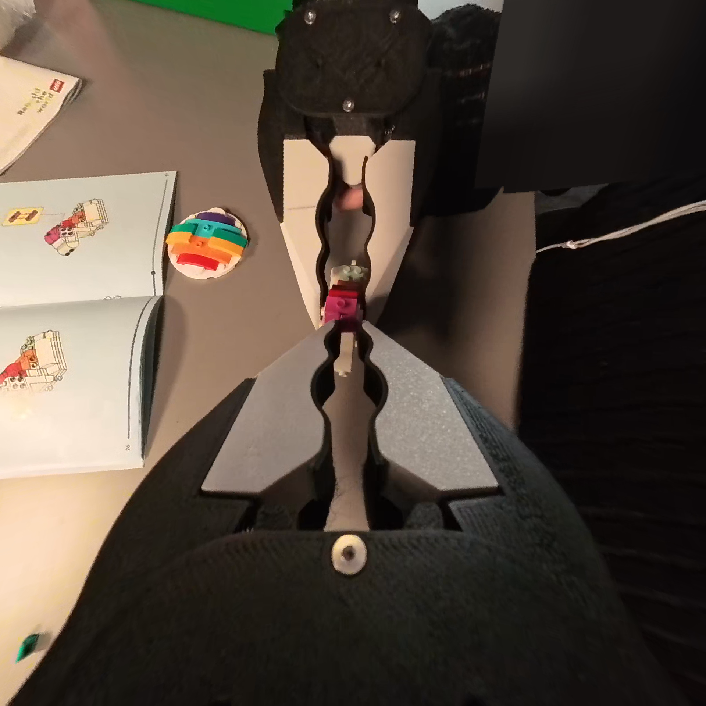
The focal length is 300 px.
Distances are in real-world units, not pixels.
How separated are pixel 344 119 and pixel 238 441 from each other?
16.0 centimetres

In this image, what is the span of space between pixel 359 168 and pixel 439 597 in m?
0.196

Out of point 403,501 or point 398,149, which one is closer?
point 403,501

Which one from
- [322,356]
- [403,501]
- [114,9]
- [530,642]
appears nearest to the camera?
[530,642]

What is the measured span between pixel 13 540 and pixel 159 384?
0.399 feet

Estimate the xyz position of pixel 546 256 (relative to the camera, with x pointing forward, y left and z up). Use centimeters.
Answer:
(22.2, -14.5, 7.2)

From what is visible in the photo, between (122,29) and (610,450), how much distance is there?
572 millimetres

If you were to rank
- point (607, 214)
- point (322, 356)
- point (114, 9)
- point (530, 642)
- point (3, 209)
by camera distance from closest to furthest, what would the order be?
point (530, 642), point (322, 356), point (607, 214), point (3, 209), point (114, 9)

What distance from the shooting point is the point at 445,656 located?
40 millimetres

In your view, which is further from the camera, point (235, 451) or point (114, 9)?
point (114, 9)

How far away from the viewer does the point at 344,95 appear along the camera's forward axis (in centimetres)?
14.4

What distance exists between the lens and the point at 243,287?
0.764 feet

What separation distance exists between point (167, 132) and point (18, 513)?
0.326 m

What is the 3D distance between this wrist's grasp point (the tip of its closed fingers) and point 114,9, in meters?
0.492

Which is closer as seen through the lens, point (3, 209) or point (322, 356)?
point (322, 356)

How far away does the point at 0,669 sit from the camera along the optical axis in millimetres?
166

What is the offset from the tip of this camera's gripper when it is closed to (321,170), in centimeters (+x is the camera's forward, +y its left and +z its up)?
(0.2, 1.7, 8.0)

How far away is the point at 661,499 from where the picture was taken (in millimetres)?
113

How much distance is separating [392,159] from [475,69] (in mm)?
109

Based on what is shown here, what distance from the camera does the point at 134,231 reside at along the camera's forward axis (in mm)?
242

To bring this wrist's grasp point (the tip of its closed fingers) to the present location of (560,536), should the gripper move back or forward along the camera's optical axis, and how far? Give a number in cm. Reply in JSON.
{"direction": "back", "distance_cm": 9.6}

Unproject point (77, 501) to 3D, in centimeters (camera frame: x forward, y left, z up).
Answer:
(19.0, 17.7, -9.5)

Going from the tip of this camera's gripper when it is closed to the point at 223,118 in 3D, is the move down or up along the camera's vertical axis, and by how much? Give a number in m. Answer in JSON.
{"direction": "up", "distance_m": 0.210}

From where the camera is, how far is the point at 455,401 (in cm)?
8.7

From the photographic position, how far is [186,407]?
0.207 meters

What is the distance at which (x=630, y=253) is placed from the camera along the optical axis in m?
0.157

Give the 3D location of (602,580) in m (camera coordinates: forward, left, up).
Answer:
(0.051, -0.043, -0.039)
